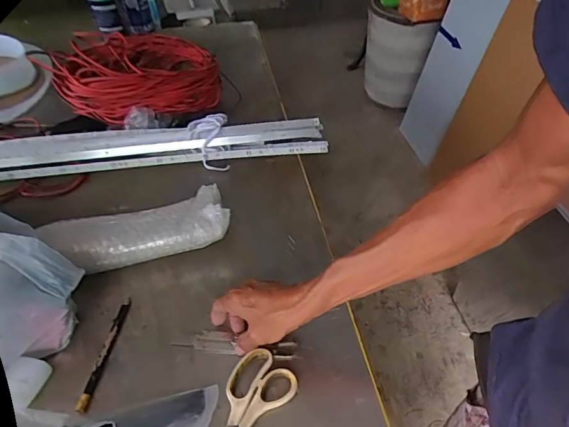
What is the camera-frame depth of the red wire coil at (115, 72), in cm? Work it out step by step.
Edge pixels: (32, 60), (218, 64)
True span across the view ≈ 35.8 cm
Apparent span = √((218 − 32)² + (64 − 60)²) = 186 px
Focal length ≈ 440 px
Depth = focal length × true span / apparent span = 440 × 35.8 / 186 = 84.7 cm
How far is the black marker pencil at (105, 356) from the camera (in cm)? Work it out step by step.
Edge pixels: (128, 299), (79, 413)
True span across the view ≈ 15.4 cm
Apparent span = √((128 − 79)² + (413 − 299)²) = 124 px
Depth = focal length × true span / apparent span = 440 × 15.4 / 124 = 54.6 cm
